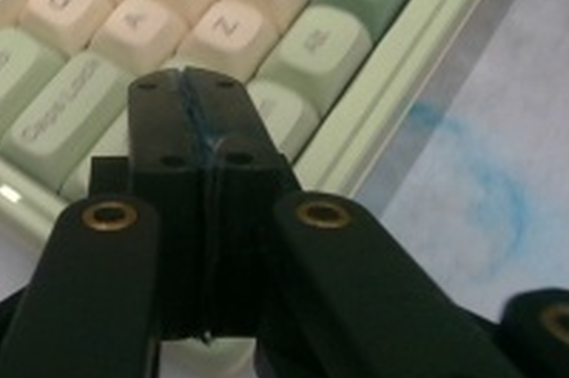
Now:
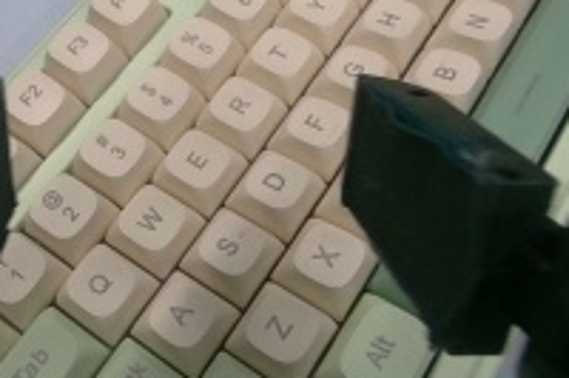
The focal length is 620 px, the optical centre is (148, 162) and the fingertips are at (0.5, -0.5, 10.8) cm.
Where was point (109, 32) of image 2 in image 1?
out of view
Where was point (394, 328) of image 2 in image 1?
[328, 23]
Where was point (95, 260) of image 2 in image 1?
out of view
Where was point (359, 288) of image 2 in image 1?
[301, 2]
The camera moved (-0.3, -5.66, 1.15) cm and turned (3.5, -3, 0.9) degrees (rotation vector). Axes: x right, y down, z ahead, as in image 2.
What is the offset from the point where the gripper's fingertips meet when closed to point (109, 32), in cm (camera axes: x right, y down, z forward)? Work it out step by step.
Match in image 1: out of view, so can't triangulate
Estimated depth ≈ 17.3 cm
Right of the camera = (x - centre x) × depth / focal length = (109 - 148) × 17.3 / 620 = -1.1 cm
Down from the camera = (y - centre y) × depth / focal length = (32 - 162) × 17.3 / 620 = -3.6 cm
From the fingertips = (right, down, depth) - fingertips = (-1.1, -3.6, 17.3) - (0.5, -0.5, 10.8) = (-1.6, -3.1, 6.5) cm
Between the fingers? no
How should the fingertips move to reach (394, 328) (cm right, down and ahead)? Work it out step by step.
Match in image 1: (328, 23)
Lens distortion: small
Corrected for the turn = (328, 23) rotated by (-3.5, 3, -0.9) degrees = (359, 57)
Shift in y = 57 - 328 = -271 px
Pixels from centre = 57 - 162 = -105 px
Depth = (focal length × move down - pixels from centre × move ahead) / shift = (620 × (-5.66) - (-105) × 1.15) / (-271) = (-3509.2 - (-120.75)) / (-271) = -3388.45 / (-271) = 12.5 cm
Right of the camera = (x - centre x) × depth / focal length = (394 - 148) × 12.5 / 620 = 5.0 cm
Down from the camera = (y - centre y) × depth / focal length = (328 - 162) × 12.5 / 620 = 3.3 cm
From the fingertips = (right, down, depth) - fingertips = (5.0, 3.3, 12.5) - (0.5, -0.5, 10.8) = (4.5, 3.8, 1.7) cm
Between the fingers? no
